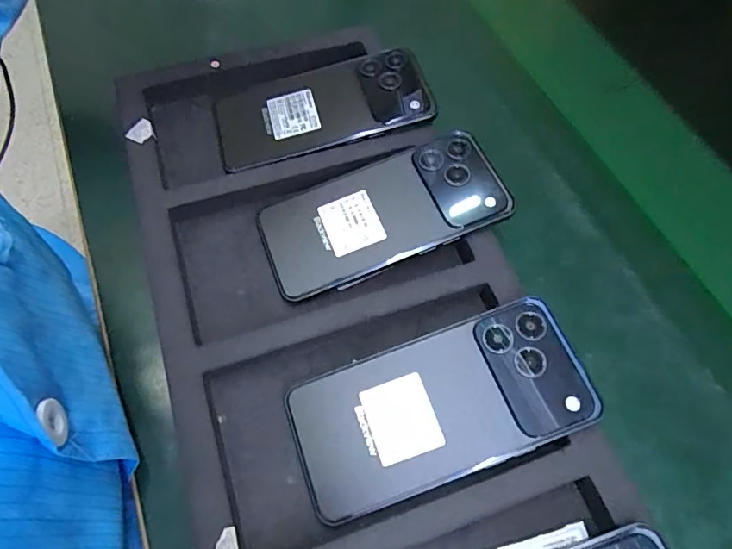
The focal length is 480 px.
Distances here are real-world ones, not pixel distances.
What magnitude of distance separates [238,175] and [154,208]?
0.061m

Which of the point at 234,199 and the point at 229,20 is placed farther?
the point at 229,20

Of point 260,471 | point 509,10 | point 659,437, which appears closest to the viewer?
point 260,471

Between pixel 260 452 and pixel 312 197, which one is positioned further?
pixel 312 197

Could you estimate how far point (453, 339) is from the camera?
282 mm

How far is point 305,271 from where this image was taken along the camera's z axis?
31.3 centimetres

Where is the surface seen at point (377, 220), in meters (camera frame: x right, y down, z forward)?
(0.007, -0.037, 0.320)

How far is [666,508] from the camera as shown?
0.923 ft

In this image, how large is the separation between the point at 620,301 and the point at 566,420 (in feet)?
0.391

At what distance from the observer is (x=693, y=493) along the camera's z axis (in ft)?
0.938

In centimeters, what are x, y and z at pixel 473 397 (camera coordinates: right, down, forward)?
(5.9, 6.8, 27.1)

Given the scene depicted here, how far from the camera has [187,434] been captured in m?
0.255

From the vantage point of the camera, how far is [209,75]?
1.223ft

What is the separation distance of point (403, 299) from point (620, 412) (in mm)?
152

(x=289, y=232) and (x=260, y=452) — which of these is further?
(x=289, y=232)

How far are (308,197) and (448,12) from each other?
0.290 metres

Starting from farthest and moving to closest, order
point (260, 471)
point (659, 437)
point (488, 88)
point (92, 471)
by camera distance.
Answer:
point (488, 88) > point (659, 437) > point (260, 471) > point (92, 471)

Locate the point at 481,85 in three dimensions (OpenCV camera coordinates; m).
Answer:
(0.103, -0.169, 0.426)

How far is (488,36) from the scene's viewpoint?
0.472 metres

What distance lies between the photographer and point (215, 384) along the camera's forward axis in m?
0.286

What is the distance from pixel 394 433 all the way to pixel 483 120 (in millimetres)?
272

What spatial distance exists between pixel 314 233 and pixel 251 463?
0.481ft

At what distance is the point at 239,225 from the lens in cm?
33.1
